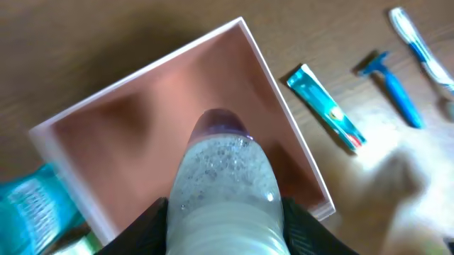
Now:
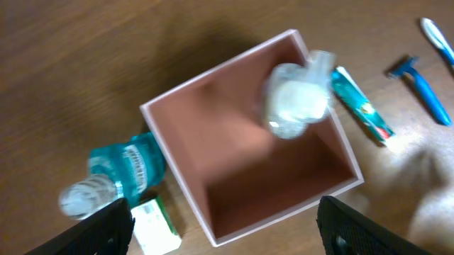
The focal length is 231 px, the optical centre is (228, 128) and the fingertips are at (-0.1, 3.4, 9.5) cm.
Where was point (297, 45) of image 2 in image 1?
[248, 37]
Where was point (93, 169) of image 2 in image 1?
out of view
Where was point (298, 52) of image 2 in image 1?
[250, 47]
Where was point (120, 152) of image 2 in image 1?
[5, 199]
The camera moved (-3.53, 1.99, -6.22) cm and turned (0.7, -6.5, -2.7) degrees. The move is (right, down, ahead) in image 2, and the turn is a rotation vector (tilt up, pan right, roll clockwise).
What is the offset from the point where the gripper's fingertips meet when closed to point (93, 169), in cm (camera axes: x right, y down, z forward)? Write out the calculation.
Same point in image 1: out of view, so can't triangulate
Depth ≈ 23.0 cm
Right of the camera ≈ -13.6 cm
Down from the camera ≈ 4.2 cm
From the fingertips = (right, down, depth) - fingertips = (-13.6, 4.2, 23.0) - (-0.1, 3.4, 9.5) = (-13.5, 0.8, 13.5) cm
Between the fingers? no
